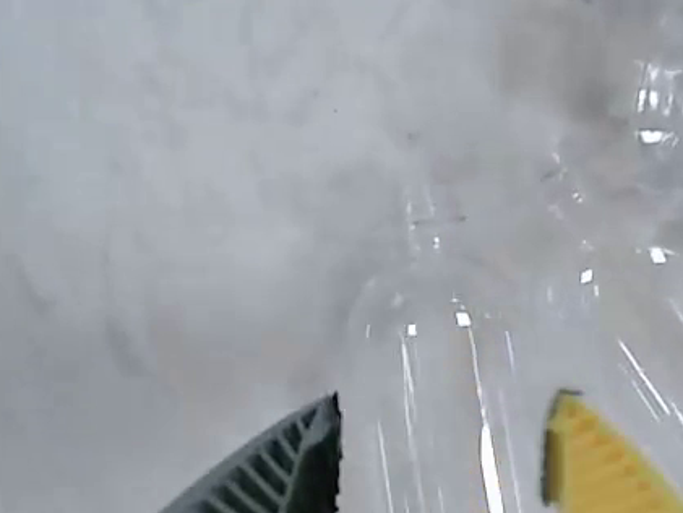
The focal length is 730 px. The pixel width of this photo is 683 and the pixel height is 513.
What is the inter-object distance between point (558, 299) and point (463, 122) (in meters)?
0.051

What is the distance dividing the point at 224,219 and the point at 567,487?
0.114m

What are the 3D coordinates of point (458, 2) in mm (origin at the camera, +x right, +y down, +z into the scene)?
(29, -64, 187)

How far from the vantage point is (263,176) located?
0.189 metres

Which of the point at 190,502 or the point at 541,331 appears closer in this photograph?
the point at 190,502

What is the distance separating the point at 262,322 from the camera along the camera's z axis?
0.615 feet

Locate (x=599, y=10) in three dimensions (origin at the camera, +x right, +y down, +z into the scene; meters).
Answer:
(0.065, -0.061, 0.184)

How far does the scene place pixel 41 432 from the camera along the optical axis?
0.191 m

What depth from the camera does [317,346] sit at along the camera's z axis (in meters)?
0.186

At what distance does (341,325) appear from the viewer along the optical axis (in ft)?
0.611

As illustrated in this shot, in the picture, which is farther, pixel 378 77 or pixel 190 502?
pixel 378 77

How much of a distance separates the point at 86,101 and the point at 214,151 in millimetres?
35

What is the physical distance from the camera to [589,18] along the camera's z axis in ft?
0.605

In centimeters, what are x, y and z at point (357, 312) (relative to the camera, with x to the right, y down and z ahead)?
(0.4, 1.4, 18.6)

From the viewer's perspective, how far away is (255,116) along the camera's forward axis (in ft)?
0.623

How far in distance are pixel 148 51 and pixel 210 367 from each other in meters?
0.081

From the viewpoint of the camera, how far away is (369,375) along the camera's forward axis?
18.7 cm

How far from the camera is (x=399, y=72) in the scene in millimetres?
187

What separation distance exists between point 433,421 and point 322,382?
30mm

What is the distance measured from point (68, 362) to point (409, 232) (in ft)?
0.305
